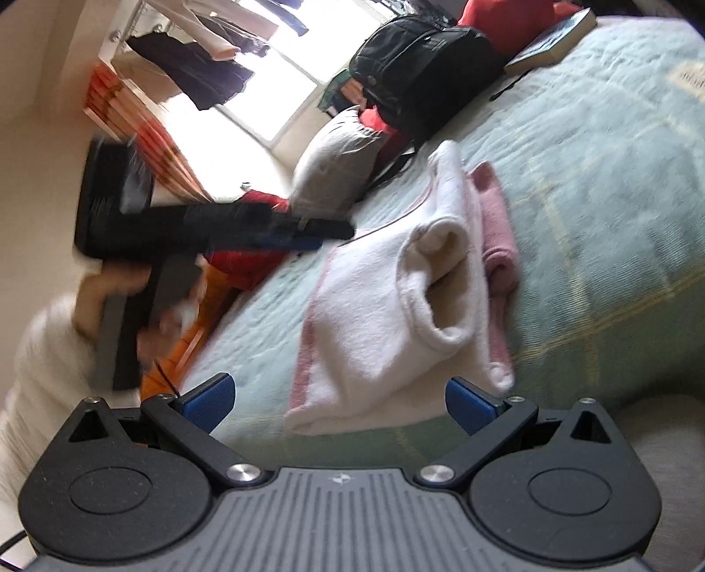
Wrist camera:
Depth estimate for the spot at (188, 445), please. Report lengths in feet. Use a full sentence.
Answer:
From where the picture was taken, the spot at (188, 445) is about 0.2ft away.
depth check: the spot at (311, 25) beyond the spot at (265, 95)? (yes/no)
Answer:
No.
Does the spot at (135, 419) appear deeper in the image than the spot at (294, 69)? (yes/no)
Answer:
No.
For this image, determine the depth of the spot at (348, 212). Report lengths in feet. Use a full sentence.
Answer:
Relative to the camera, the spot at (348, 212) sits at a depth of 2.8ft.
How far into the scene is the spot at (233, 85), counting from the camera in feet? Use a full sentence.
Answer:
The distance between the lens and the spot at (233, 85) is 6.1ft.
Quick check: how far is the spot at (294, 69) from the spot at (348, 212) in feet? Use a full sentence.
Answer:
A straight line from the spot at (294, 69) to the spot at (348, 212) would be 7.4ft long.
